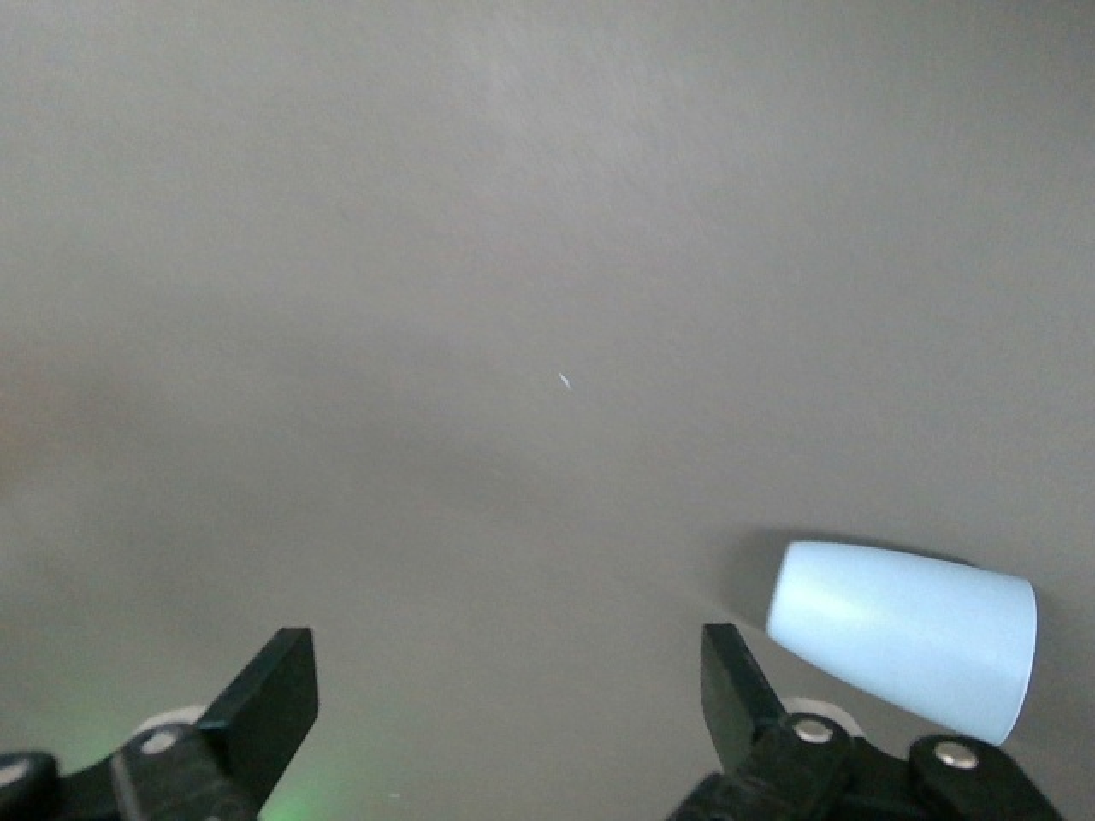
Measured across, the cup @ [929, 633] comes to sixty-eight millimetres.
